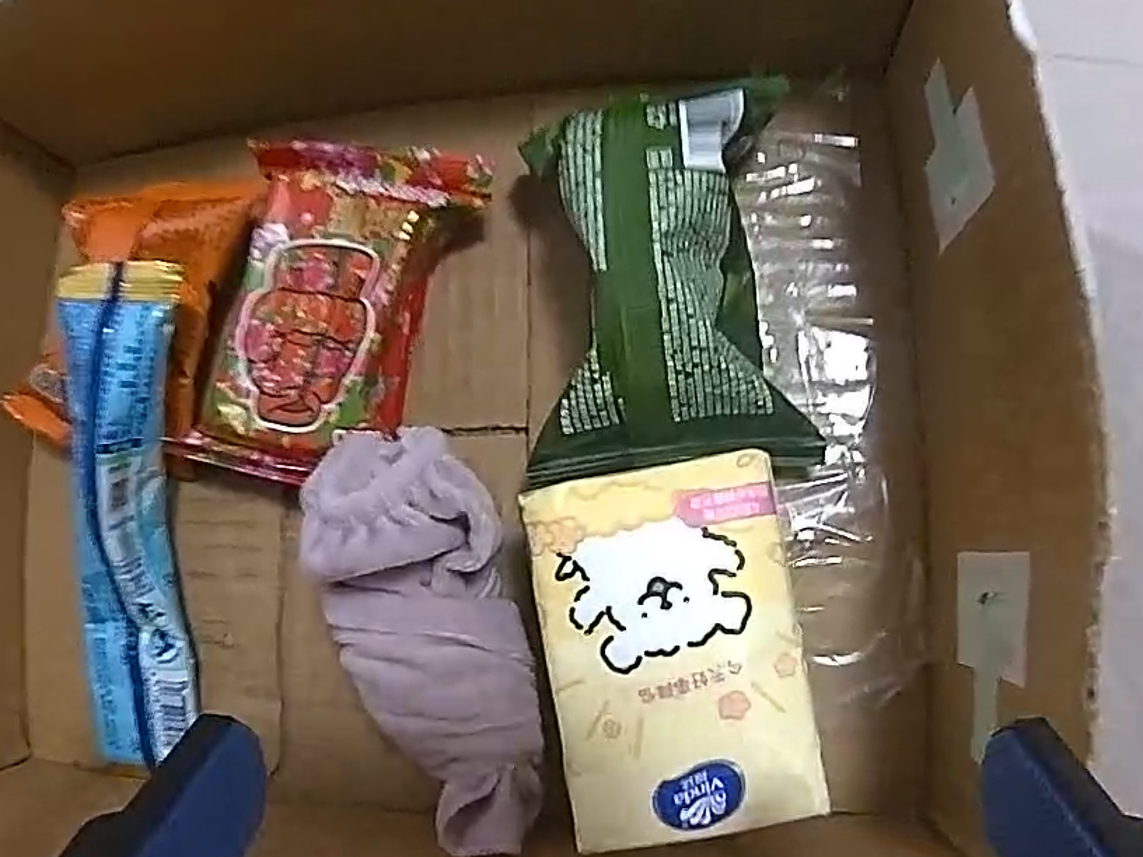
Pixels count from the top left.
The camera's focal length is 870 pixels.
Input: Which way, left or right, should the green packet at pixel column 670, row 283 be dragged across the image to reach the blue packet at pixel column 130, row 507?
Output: left
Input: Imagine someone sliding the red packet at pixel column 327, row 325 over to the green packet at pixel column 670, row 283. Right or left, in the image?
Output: right
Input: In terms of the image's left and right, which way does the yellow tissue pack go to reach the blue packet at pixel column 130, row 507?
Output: left
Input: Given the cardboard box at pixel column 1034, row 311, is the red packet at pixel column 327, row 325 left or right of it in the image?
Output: left
